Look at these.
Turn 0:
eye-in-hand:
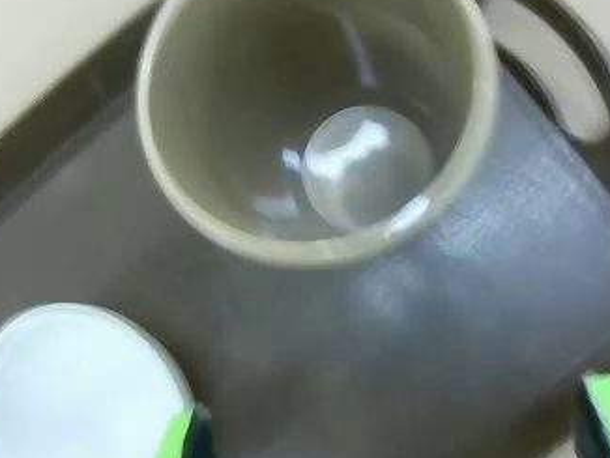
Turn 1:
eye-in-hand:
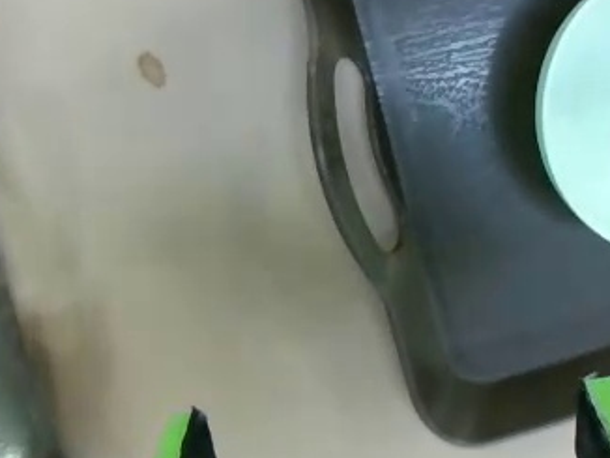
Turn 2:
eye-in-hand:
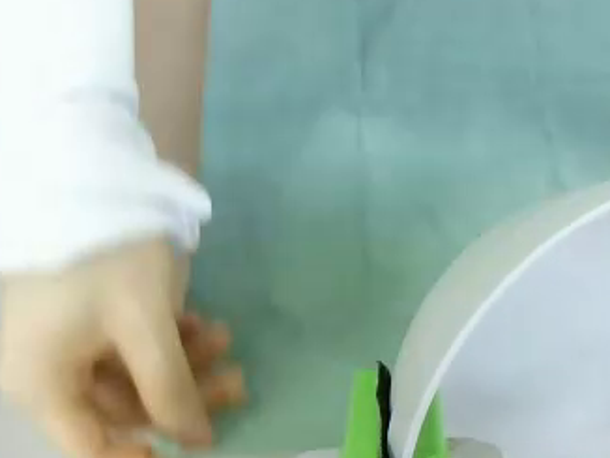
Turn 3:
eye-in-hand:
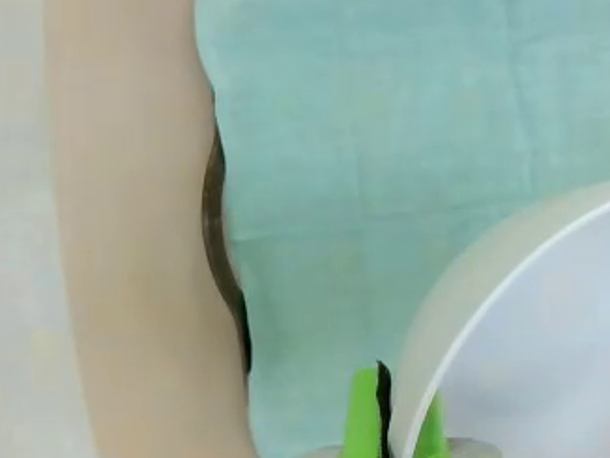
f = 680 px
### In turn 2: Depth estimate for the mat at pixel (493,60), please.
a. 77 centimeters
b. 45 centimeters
b

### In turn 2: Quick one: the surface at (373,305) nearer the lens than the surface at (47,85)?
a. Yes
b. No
b

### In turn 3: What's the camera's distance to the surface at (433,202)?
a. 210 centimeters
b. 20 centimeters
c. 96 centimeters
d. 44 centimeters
d

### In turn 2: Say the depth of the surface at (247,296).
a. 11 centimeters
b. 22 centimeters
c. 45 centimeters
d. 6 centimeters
c

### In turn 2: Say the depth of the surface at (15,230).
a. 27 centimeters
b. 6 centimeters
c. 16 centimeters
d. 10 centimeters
a

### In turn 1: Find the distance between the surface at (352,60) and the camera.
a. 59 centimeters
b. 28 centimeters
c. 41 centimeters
b

